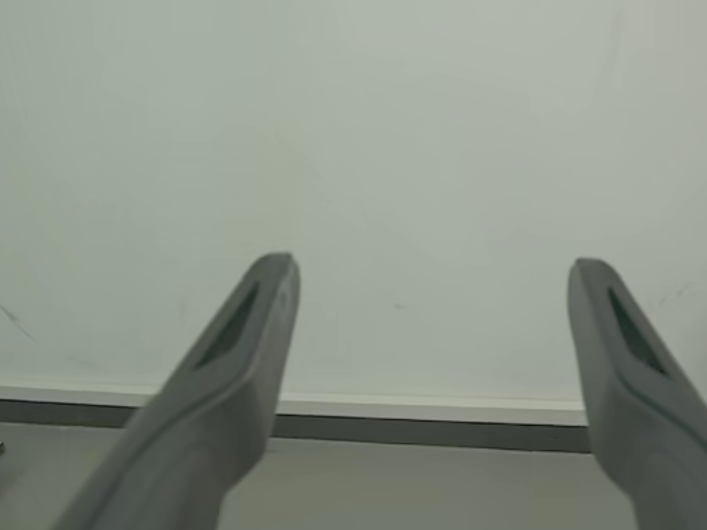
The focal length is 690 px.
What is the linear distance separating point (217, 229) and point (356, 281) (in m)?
0.173

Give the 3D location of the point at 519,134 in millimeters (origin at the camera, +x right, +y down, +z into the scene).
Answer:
(159, -128, 651)

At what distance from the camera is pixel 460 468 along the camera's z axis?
0.832m

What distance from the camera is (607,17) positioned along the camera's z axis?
22.64 inches

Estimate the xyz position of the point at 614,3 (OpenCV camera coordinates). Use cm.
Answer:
(22.6, -23.0, 56.8)

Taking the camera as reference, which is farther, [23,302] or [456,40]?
[23,302]

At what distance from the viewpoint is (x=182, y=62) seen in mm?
731

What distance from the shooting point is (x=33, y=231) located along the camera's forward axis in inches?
35.85

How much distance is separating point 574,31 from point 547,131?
0.316ft

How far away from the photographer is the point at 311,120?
71.6 cm

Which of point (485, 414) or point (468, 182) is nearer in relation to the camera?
point (468, 182)

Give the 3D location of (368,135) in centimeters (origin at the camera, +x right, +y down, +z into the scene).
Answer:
(1.4, -13.4, 70.3)

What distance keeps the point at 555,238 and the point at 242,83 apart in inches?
14.23

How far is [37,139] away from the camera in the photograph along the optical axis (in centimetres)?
83.8

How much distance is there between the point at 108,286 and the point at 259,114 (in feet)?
1.092

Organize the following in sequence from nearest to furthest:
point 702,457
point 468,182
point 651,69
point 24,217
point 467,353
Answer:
point 702,457, point 651,69, point 468,182, point 467,353, point 24,217

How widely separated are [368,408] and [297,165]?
32.2cm

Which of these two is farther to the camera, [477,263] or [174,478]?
[477,263]

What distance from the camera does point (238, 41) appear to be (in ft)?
2.297

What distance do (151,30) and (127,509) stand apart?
0.731m

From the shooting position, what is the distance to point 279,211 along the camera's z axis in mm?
782

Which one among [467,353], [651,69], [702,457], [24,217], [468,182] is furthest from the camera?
[24,217]

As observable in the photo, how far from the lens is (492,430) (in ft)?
2.727
